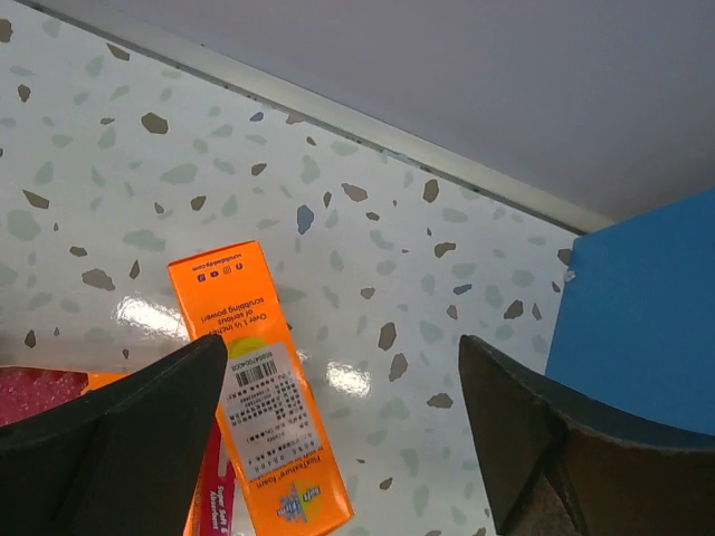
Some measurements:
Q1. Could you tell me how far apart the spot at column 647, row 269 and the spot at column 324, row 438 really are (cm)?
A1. It's about 22.6 cm.

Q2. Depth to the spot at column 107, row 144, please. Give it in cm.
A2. About 29.2 cm from the camera.

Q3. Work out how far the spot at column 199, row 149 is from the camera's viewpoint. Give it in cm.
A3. 30.6 cm or so.

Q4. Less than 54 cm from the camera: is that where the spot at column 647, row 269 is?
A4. yes

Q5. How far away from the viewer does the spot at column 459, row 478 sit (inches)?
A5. 12.0 in.

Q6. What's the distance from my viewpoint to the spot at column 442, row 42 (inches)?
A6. About 9.6 in.

